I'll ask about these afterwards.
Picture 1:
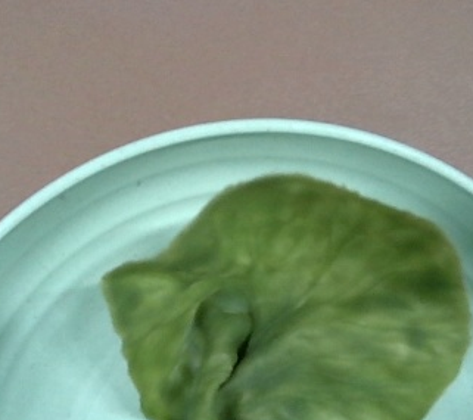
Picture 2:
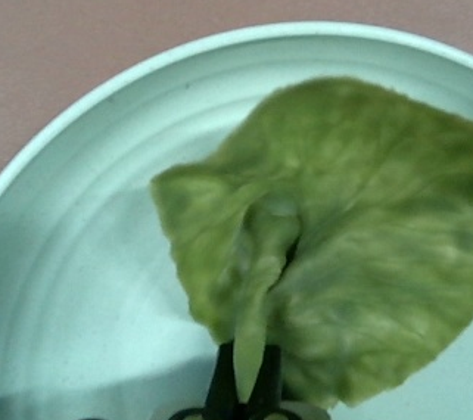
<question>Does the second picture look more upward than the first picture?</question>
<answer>no</answer>
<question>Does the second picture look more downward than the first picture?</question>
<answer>yes</answer>
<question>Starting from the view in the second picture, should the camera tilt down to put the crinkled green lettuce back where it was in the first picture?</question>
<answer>no</answer>
